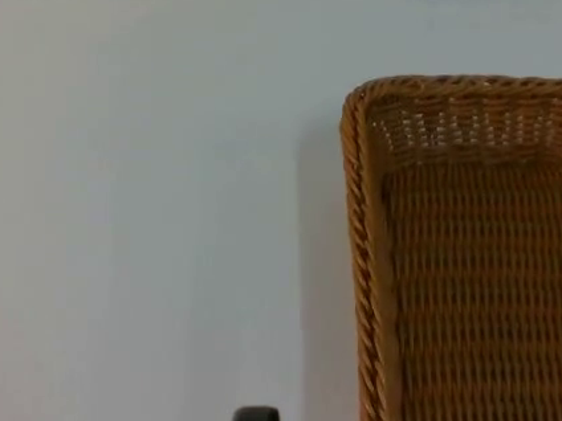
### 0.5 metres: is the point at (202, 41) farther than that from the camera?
Yes

